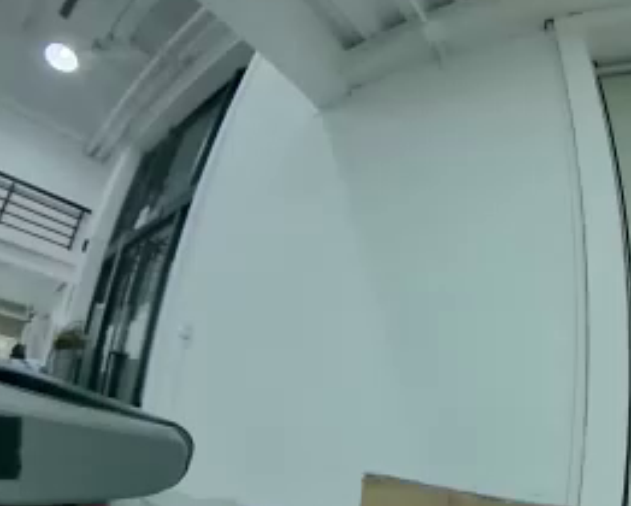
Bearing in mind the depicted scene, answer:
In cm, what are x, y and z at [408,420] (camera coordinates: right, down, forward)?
(25.2, 46.7, 92.0)

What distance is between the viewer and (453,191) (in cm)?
119.5

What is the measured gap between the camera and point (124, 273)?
406.6 centimetres

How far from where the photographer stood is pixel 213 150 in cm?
291.6

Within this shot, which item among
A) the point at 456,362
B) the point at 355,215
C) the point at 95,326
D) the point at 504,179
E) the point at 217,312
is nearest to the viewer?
the point at 456,362

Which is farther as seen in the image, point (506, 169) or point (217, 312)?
point (217, 312)

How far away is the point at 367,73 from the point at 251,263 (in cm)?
108.1

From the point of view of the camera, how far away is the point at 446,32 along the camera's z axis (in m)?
1.46

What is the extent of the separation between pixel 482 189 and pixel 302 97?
4.944 feet

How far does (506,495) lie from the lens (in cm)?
64.4

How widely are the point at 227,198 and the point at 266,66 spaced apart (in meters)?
1.42

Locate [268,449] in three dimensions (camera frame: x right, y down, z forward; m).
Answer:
(-0.202, 0.711, 1.231)

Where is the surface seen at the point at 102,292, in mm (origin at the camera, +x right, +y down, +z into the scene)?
(-2659, 377, 4426)

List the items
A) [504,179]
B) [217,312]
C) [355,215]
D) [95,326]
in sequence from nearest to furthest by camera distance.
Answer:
1. [504,179]
2. [355,215]
3. [217,312]
4. [95,326]

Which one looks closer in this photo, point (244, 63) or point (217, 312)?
point (217, 312)

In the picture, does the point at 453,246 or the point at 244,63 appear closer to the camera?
the point at 453,246

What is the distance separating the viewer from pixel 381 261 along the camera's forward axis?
1.26 meters

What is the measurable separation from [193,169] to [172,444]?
3842mm

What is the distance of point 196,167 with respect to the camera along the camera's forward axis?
3647 mm

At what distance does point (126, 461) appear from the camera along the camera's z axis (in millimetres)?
109

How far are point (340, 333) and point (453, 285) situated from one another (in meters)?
0.43

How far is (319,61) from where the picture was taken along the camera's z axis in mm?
1813

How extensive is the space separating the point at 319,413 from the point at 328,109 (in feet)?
5.09
